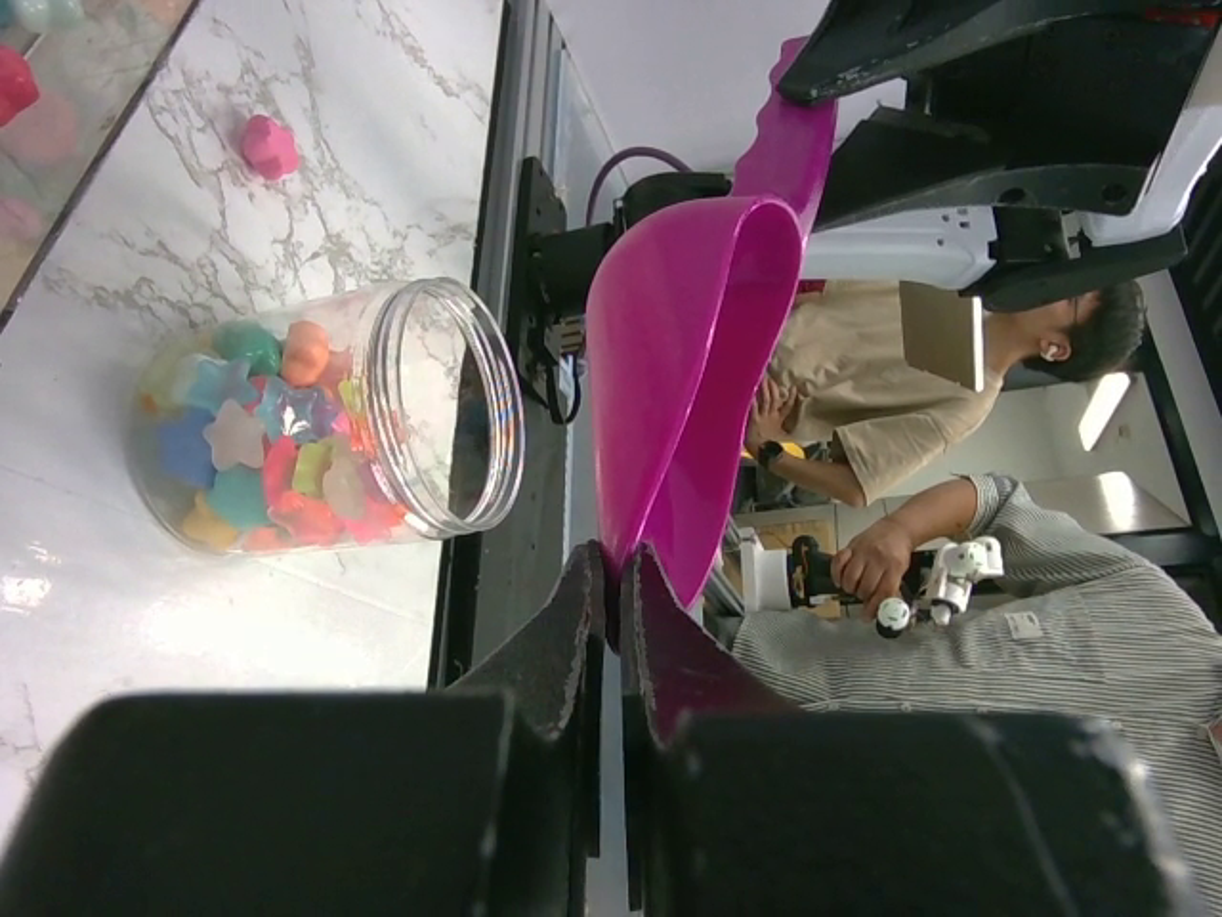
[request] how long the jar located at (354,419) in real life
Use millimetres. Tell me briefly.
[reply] The actual length of the jar located at (354,419) is close to 128 millimetres.
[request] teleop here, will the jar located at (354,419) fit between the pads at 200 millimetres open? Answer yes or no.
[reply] yes
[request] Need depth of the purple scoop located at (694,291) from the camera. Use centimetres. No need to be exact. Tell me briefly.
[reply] From the lens, the purple scoop located at (694,291) is about 15 centimetres away.
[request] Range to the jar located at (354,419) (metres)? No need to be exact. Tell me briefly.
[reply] The depth of the jar located at (354,419) is 0.22 metres.
